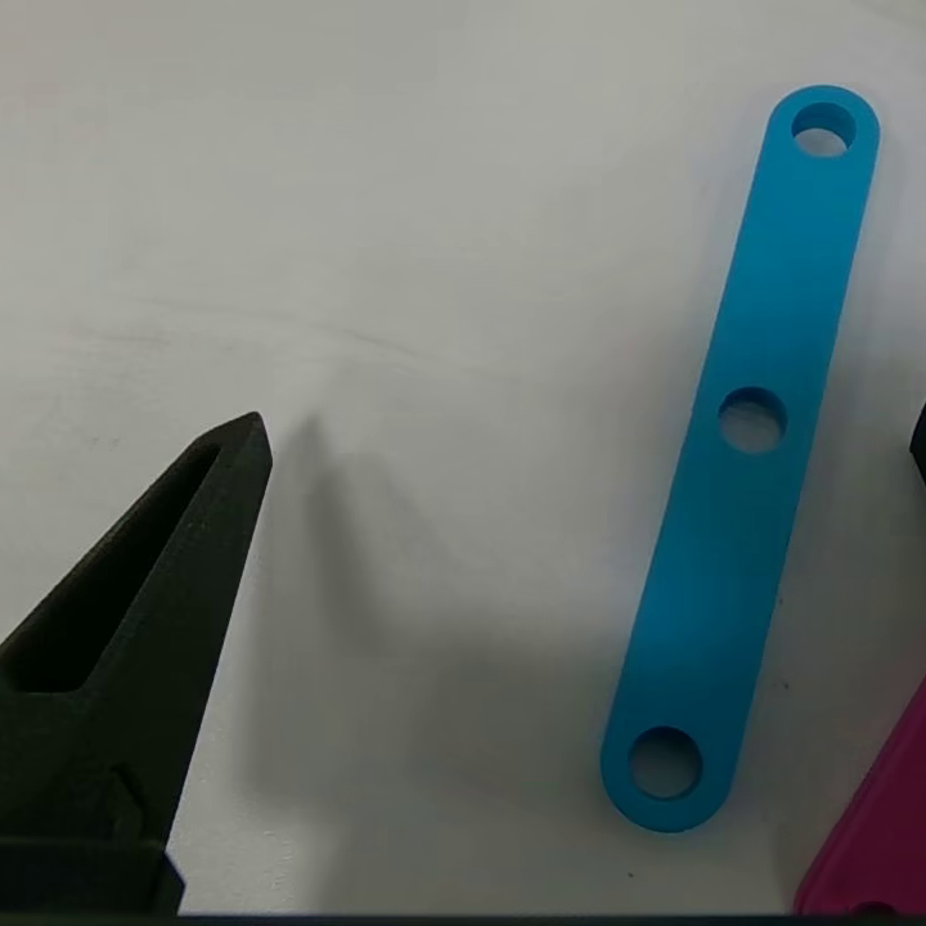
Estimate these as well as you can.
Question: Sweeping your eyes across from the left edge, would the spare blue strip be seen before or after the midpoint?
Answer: After.

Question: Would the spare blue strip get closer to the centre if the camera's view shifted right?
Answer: Yes.

